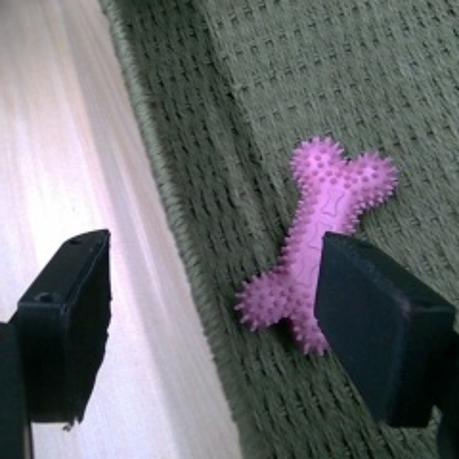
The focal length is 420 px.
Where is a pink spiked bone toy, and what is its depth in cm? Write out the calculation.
Pixel: (345, 186)
Edges: (282, 318), (348, 161)
Size in the image = sqrt((348 - 282)^2 + (318 - 161)^2) = 170 px
True size: about 9.4 cm
Depth = focal length * true size / size in the image = 420 * 9.4 / 170 = 23.2 cm
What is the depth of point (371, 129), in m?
0.259
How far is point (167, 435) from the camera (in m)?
0.241
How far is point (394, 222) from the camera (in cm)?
24.3
